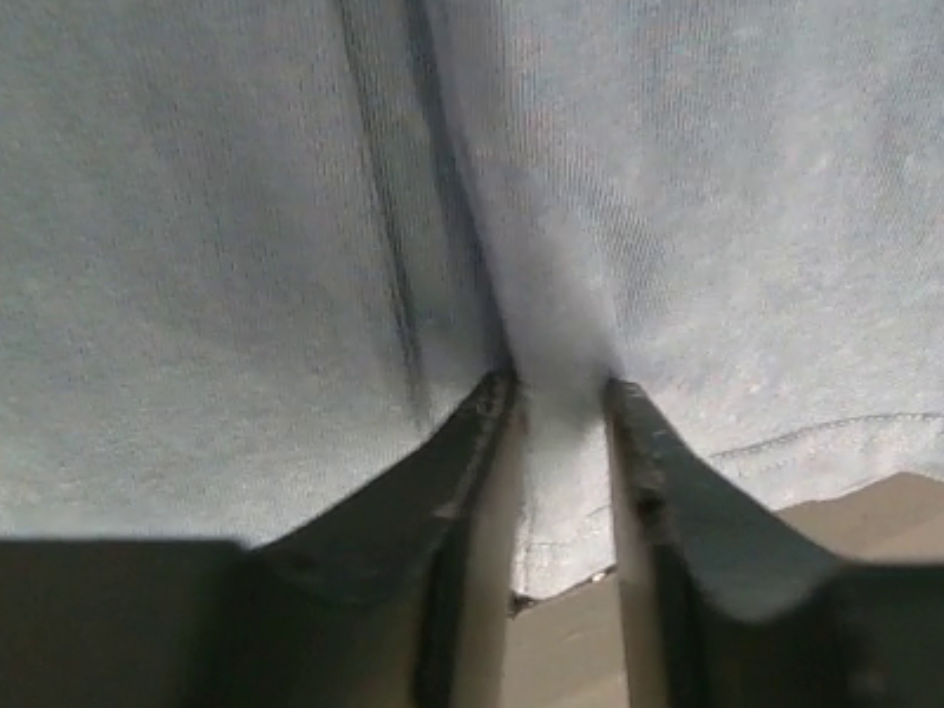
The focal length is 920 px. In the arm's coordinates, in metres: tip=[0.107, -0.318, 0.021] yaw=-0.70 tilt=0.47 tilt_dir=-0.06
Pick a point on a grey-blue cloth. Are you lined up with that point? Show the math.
Grey-blue cloth: pixel (296, 69)
Where the gripper would land: (550, 388)
Gap right in the image ≈ -0.031 m
Gap up in the image ≈ 0.057 m
Image right, in the arm's axes = (cos(yaw), sin(yaw)) = (cos(-0.70), sin(-0.70)) = (0.765, -0.644)
Image up, in the arm's axes = (-sin(yaw), cos(yaw)) = (0.644, 0.765)
Move = gap right × image right + gap up × image up = -0.031 × (0.765, -0.644) + 0.057 × (0.644, 0.765) = (0.013, 0.064) m
Target = tip + move = (0.107, -0.318) + (0.013, 0.064) = (0.120, -0.254) m
Length of the move = √(0.013² + 0.064²) = 0.065 m
Lined up (within 0.02 m)? 0.065 ≥ 0.02, so no
